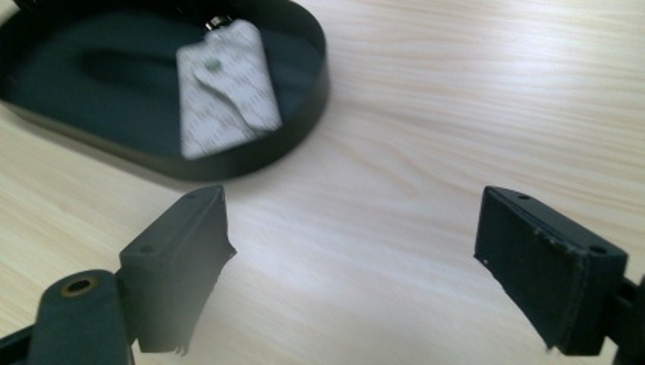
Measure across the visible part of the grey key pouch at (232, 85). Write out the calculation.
True size ≈ 6.2 cm
Edges: (180, 98), (270, 76)
Apparent size = √((270 − 180)² + (98 − 76)²) = 93 px
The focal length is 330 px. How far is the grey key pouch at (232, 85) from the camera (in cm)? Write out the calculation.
Depth = focal length × true size ÷ apparent size = 330 × 6.2 ÷ 93 = 22.0 cm
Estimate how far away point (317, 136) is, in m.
0.22
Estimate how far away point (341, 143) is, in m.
0.21
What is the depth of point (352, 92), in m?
0.23
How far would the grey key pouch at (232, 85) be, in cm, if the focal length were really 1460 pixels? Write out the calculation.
Depth = focal length × true size ÷ apparent size = 1460 × 6.2 ÷ 93 = 97.3 cm
